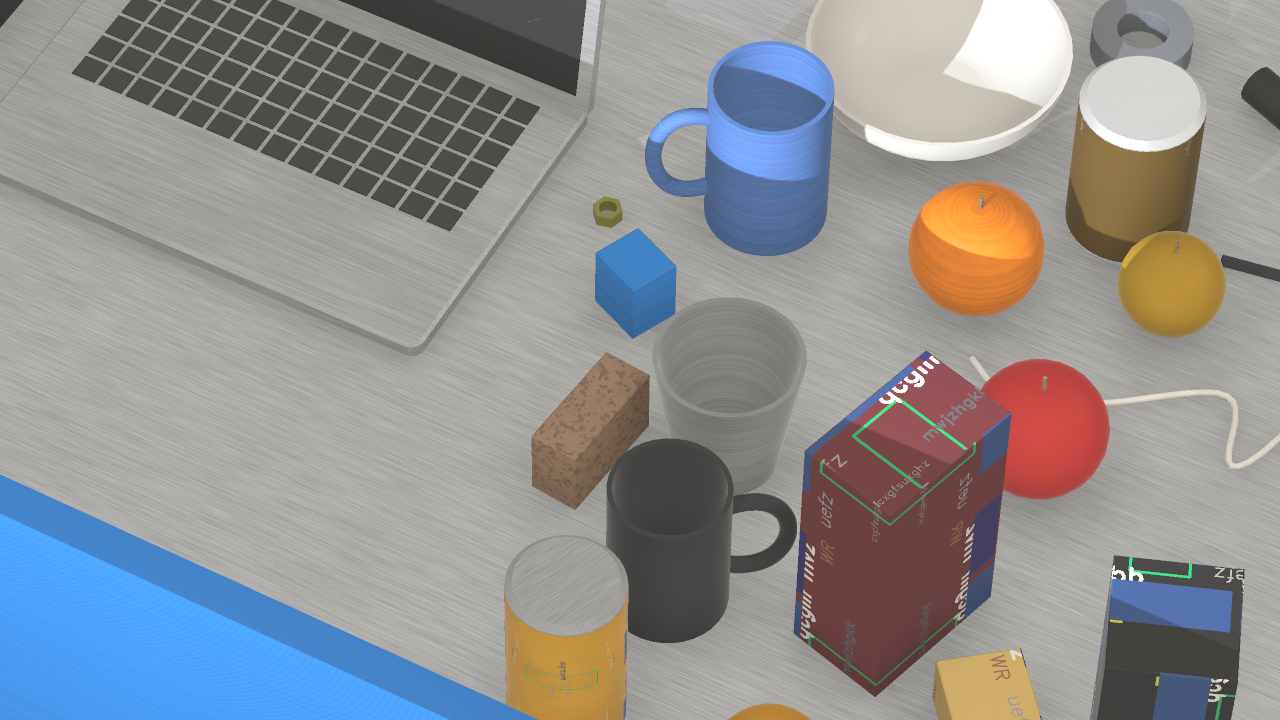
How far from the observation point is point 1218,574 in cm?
249.3

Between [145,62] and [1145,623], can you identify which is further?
[145,62]

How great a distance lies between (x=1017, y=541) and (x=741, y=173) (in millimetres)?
273

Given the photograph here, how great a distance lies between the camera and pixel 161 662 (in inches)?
93.04

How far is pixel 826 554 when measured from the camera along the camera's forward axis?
103.28 inches

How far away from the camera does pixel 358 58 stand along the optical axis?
2.956 meters

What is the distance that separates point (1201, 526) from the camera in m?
2.755

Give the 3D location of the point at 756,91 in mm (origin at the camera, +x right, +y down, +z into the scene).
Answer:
(69, -159, 2867)

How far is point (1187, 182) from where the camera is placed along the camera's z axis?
2.833m

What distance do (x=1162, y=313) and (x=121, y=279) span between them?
0.610 metres

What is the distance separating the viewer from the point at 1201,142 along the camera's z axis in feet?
9.271

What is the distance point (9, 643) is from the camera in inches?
95.55

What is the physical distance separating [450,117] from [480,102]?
22 millimetres

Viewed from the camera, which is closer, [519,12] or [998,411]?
[998,411]

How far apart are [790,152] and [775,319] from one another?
0.396ft

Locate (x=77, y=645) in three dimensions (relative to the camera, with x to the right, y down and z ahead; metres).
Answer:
(-0.277, 0.141, 2.393)
